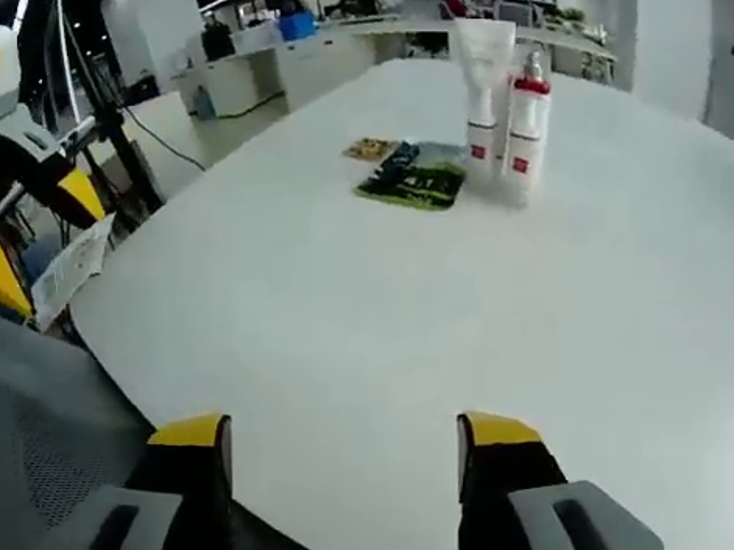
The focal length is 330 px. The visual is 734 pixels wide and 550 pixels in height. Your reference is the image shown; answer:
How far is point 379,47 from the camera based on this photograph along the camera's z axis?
247.0 cm

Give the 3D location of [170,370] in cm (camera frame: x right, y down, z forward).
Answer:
(-16.8, 8.3, 24.0)

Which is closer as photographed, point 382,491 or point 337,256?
point 382,491

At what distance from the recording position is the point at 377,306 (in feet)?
0.855

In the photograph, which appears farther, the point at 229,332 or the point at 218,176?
the point at 218,176

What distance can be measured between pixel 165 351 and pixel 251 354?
0.301ft

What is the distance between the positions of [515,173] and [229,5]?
567.4 cm

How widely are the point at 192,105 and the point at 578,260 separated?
449.2cm

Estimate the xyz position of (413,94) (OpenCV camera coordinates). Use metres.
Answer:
(0.106, -0.387, 0.628)

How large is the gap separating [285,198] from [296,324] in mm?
196

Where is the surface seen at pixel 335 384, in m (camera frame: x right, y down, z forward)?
(-0.021, 0.075, 0.219)

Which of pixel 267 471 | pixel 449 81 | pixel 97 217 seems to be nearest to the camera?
pixel 97 217

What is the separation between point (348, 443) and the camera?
0.616 feet

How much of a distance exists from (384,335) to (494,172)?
0.212 m

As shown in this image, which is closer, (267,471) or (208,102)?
(267,471)

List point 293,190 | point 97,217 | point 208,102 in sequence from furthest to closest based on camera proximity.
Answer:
point 208,102 → point 293,190 → point 97,217

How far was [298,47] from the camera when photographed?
2.280 m

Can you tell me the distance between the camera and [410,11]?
3.630m

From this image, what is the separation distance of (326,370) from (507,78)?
1.039 ft

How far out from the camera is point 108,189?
3.919 feet

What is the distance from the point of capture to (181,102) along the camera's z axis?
1.552 m

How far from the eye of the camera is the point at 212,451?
0.247 ft

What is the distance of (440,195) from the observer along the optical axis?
1.146 ft
